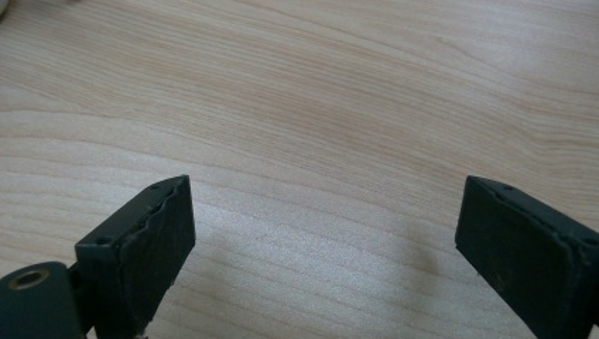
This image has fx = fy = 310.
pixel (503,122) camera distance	13.6 cm.
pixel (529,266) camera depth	6.8 cm.
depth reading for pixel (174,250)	8.0 cm.
